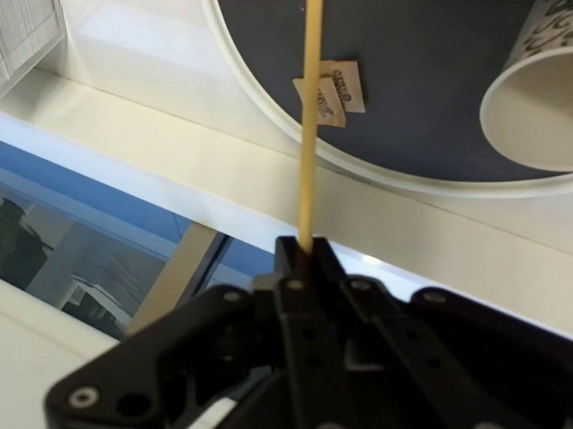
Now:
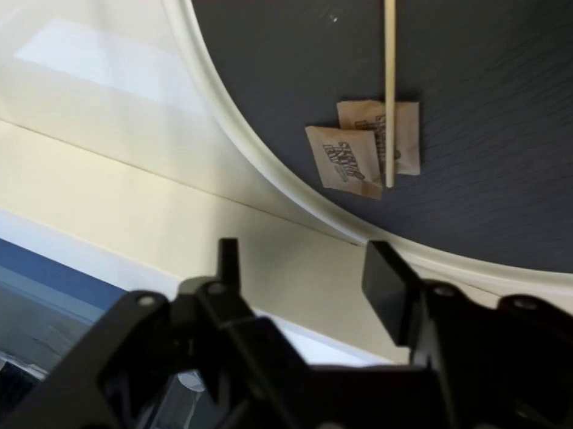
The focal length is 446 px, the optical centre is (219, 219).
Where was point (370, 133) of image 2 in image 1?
[332, 82]
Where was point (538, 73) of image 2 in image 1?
[421, 40]
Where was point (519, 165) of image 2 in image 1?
[425, 101]
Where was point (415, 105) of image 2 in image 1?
[355, 63]
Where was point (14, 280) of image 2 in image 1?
[87, 213]
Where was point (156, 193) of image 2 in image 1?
[195, 136]
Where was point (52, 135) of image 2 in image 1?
[120, 95]
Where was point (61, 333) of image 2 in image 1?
[119, 263]
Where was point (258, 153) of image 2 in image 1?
[263, 100]
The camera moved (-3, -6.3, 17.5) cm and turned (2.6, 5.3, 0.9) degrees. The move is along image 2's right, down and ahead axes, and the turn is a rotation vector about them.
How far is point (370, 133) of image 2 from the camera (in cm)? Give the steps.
Same point in image 1: (332, 82)
Lens distortion: small
Corrected for the turn = (332, 82) rotated by (-2.6, -5.3, -0.9) degrees = (286, 105)
Shift in x = 286 - 370 = -84 px
Pixels from centre = 286 - 219 = 67 px
Depth = (focal length * move right - pixels from centre * move ahead) / shift = (446 * (-3) - 67 * 17.5) / (-84) = (-1338 - 1172.5) / (-84) = -2510.5 / (-84) = 29.9 cm
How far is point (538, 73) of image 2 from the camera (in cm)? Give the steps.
Same point in image 1: (421, 40)
Lens distortion: small
Corrected for the turn = (421, 40) rotated by (-2.6, -5.3, -0.9) degrees = (368, 66)
Shift in x = 368 - 538 = -170 px
Pixels from centre = 368 - 219 = 149 px
Depth = (focal length * move right - pixels from centre * move ahead) / shift = (446 * (-3) - 149 * 17.5) / (-170) = (-1338 - 2607.5) / (-170) = -3945.5 / (-170) = 23.2 cm
